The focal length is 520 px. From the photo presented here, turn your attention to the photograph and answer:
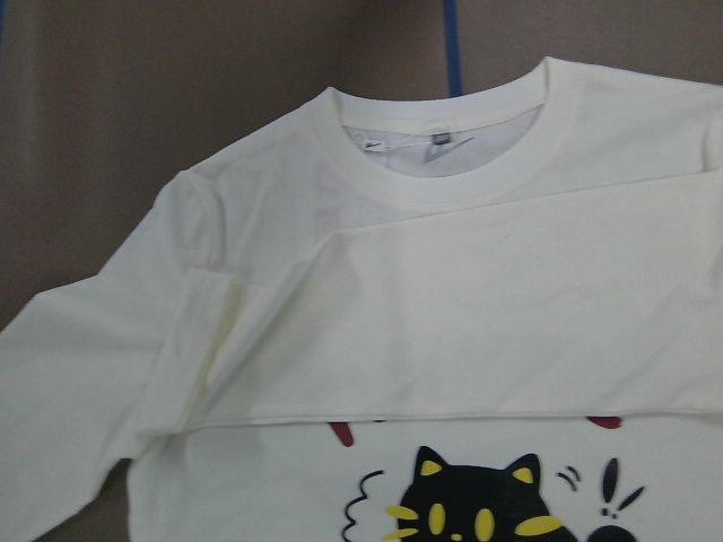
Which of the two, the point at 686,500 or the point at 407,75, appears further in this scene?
the point at 407,75

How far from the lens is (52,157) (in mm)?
434

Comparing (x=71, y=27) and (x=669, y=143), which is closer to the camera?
(x=669, y=143)

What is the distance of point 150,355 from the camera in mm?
388

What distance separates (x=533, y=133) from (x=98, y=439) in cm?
38.8

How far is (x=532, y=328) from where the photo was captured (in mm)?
355

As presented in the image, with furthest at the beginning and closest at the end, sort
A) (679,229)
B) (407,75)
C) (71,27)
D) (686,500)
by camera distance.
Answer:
(71,27), (407,75), (679,229), (686,500)

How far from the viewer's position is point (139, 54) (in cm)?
44.1

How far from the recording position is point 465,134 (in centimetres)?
38.8

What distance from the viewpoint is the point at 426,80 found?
401 mm

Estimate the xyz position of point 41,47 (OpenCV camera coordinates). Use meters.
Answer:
(-0.282, -0.194, 0.456)

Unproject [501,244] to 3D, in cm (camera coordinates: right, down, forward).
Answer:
(9.8, -1.8, 36.9)

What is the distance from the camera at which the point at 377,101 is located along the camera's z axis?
15.83 inches

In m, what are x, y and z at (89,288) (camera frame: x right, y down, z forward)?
(-0.211, 0.015, 0.404)

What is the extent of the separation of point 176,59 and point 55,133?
0.119 meters

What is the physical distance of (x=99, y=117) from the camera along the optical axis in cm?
43.4

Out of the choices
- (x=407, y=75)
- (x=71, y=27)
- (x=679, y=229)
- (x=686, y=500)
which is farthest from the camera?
(x=71, y=27)

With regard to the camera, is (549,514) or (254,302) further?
(254,302)

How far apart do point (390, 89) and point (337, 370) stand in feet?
0.712

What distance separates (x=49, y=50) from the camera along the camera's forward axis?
0.454 meters

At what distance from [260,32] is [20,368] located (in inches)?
12.83

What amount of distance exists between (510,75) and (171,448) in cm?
37.0

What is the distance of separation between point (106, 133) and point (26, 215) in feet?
0.306
